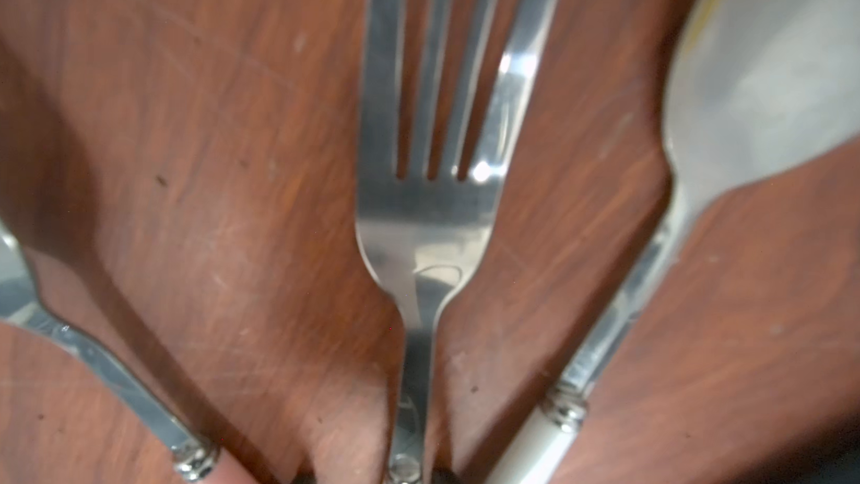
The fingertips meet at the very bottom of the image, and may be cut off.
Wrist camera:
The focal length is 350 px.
### Where does the spoon located at (730, 98) sit relative to the end effector, in its frame, along all three axes? Measure in centimeters. Round it. Reply in plain English.
Travel 5 centimetres right, 9 centimetres up and 1 centimetre back.

### Report the fork located at (426, 222)'s offset above or below the gripper's aim line in the tool frame. Measure in centimeters. Round it. Reply in plain English.
Go 7 centimetres up.

### Tell me the distance from the viewpoint to the fork located at (426, 222). Measure in centimeters. Round it. Reply in plain English.
I'd say 6 centimetres.

